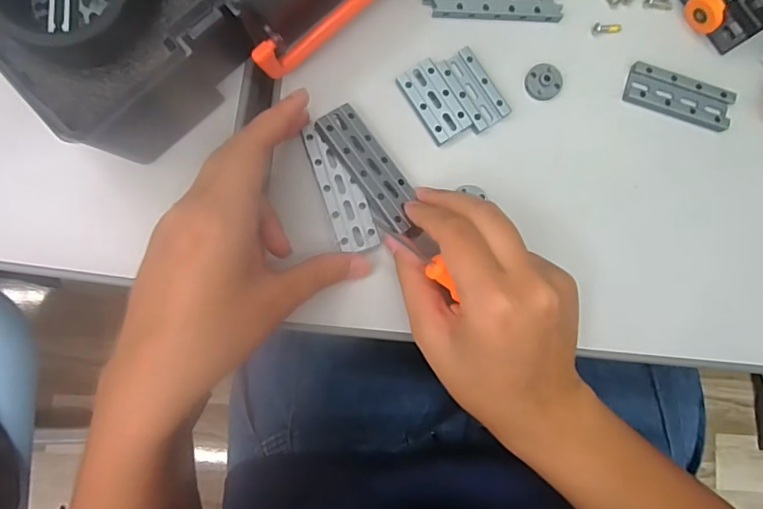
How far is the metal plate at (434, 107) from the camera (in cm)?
28.9
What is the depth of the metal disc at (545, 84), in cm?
29.6
